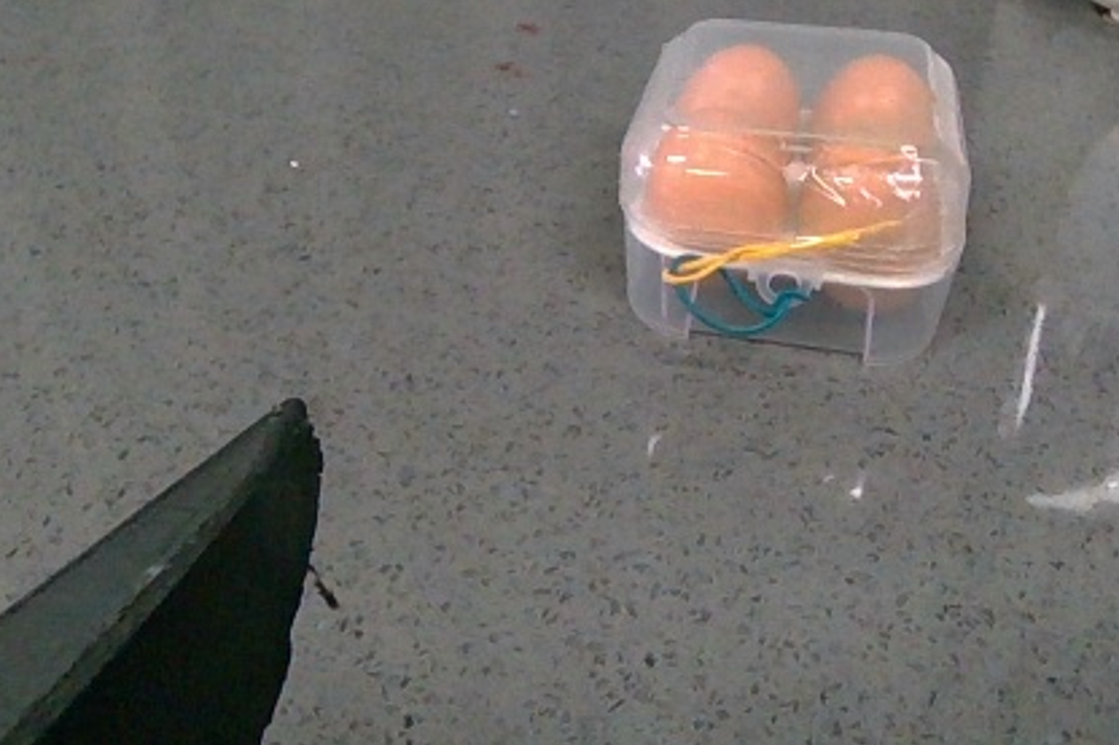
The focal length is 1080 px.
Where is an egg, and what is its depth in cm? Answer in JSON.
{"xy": [711, 186], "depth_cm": 29.2}
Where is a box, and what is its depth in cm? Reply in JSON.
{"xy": [797, 173], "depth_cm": 30.4}
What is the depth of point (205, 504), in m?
0.082
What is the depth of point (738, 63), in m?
0.341
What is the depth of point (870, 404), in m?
0.297
